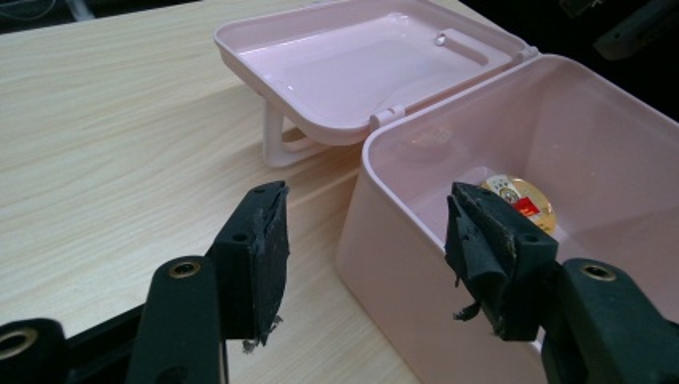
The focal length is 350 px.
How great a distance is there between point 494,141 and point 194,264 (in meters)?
0.297

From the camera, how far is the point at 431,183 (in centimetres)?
30.9

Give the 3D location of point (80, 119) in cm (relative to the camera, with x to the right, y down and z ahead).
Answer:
(-23.8, -6.7, 31.7)

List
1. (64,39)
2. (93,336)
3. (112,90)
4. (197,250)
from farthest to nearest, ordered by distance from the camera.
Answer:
(64,39) → (112,90) → (197,250) → (93,336)

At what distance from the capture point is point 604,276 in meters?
0.067

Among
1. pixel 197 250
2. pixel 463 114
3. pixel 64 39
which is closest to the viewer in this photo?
pixel 463 114

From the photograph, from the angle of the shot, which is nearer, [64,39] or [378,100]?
[378,100]

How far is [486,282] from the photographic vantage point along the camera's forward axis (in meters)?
0.080

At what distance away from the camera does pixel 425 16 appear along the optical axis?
343 mm

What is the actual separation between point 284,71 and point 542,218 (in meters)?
0.249

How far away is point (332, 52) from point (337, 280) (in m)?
0.191

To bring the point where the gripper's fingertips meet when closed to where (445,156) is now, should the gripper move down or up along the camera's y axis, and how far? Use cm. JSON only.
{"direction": "up", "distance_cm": 3.6}

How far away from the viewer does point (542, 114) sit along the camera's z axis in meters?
0.291

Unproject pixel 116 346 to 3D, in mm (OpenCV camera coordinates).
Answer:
(-42, 29, 65)

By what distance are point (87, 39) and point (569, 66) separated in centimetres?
48.0

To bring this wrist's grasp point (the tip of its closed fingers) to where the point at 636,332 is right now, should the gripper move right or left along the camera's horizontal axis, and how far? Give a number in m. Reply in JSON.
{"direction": "right", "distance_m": 0.036}

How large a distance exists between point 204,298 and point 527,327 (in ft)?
0.224

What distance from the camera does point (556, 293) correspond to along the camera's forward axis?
69mm

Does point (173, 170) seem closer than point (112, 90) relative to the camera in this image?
Yes

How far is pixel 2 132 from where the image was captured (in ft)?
0.970

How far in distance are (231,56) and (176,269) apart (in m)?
0.214

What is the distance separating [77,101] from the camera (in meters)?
0.329

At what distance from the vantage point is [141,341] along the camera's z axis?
2.07 inches

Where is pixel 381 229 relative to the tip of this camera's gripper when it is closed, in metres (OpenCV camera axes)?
(0.012, 0.012, 0.068)

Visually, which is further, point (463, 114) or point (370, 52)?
point (370, 52)

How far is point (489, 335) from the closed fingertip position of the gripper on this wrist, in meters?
0.083

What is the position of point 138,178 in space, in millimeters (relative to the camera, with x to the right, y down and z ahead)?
(-168, -11, 289)
